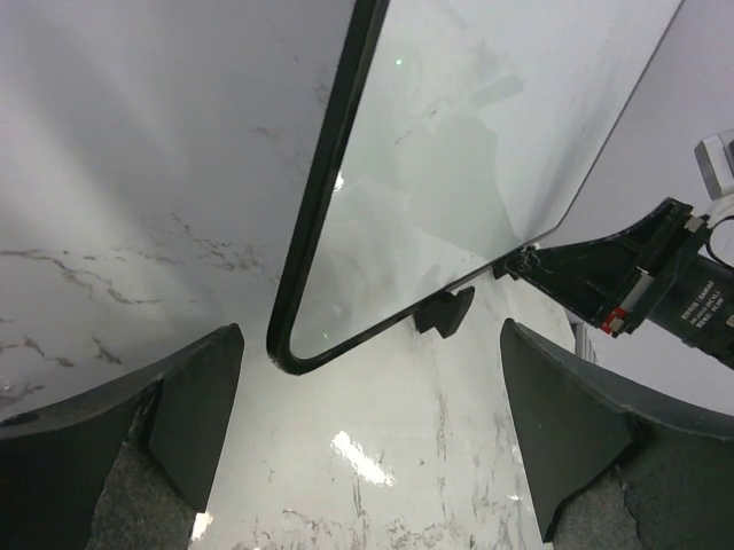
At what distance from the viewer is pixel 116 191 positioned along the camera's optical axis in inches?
5.11

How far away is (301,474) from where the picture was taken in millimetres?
171

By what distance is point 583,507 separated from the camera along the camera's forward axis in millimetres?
90

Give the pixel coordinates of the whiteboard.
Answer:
[459, 149]

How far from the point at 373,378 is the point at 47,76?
168 mm

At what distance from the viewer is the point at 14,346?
104 mm

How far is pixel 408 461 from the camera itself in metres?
0.234

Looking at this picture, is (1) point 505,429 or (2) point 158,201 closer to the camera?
(2) point 158,201

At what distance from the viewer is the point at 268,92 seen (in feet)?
0.623

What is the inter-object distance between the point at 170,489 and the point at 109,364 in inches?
1.70

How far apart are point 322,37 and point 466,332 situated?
208 mm

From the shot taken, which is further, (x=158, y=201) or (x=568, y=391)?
(x=158, y=201)

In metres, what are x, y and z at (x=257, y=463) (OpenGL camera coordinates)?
(-0.040, -0.065, -0.156)

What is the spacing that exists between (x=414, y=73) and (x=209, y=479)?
12.2 centimetres

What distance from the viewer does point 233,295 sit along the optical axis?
0.159 meters

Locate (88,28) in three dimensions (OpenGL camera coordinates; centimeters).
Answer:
(-8.4, 7.3, -13.1)

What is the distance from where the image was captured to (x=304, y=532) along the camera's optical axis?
0.551 feet

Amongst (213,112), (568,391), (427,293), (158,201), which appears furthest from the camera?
(427,293)
